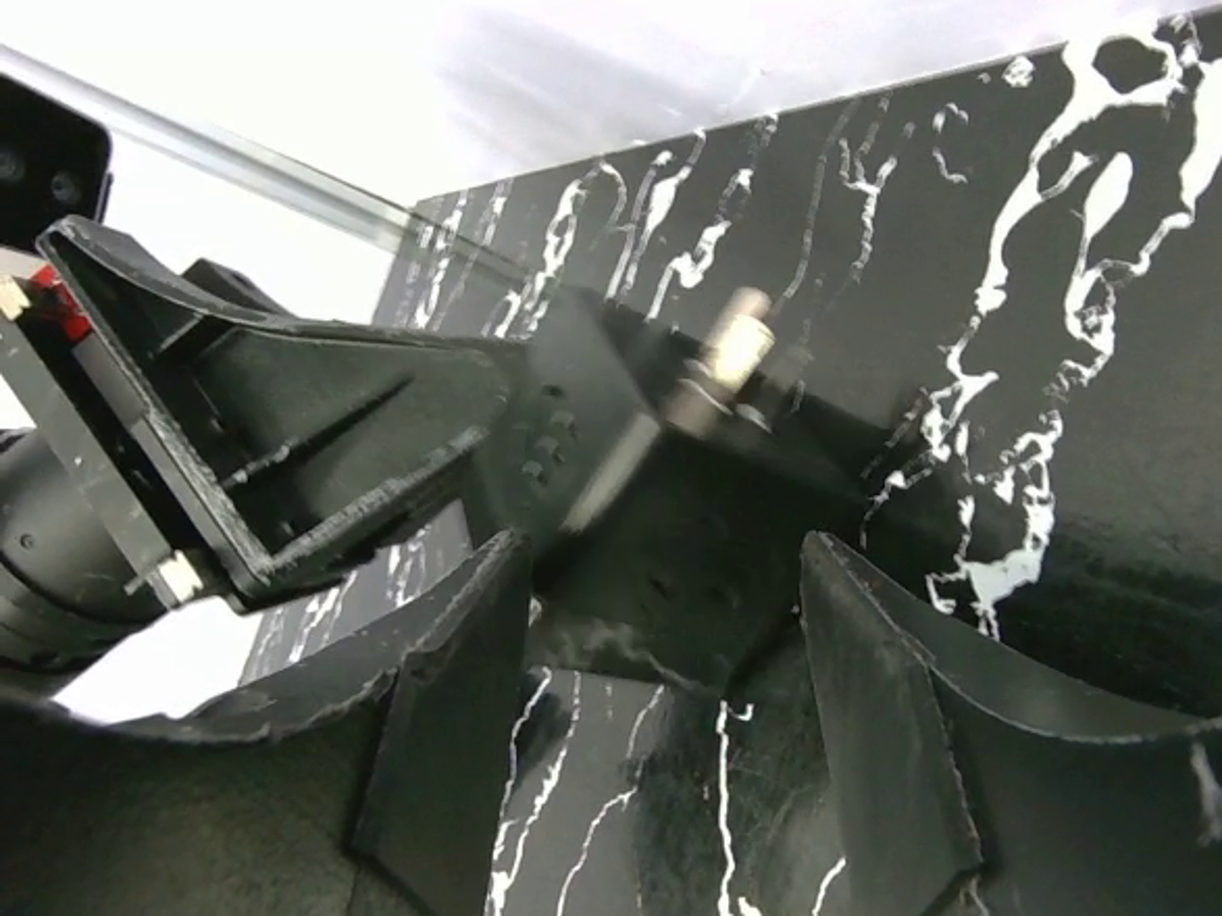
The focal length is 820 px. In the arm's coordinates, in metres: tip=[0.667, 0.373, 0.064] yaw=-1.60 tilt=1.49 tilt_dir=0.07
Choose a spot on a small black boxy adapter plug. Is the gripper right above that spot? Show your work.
Small black boxy adapter plug: pixel (646, 469)
Going straight down, the gripper lands at: (664, 552)
Offset right in the picture ≈ 0.013 m (measured parallel to the ground, though from here the point appears left of the landing spot)
Offset up in the picture ≈ 0.006 m
Picture right, in the arm's axes = (cos(yaw), sin(yaw)) = (cos(-1.60), sin(-1.60)) = (-0.029, -1.000)
Picture up, in the arm's axes = (-sin(yaw), cos(yaw)) = (1.000, -0.029)
Move = offset right * picture right + offset up * picture up = 0.013 * (-0.029, -1.000) + 0.006 * (1.000, -0.029) = (0.006, -0.013) m
New position = tip + move = (0.667, 0.373) + (0.006, -0.013) = (0.673, 0.360) m
Distance to move = sqrt(0.006^2 + (-0.013)^2) = 0.014 m
Lined up (within 0.02 m)? 0.014 < 0.02, so yes
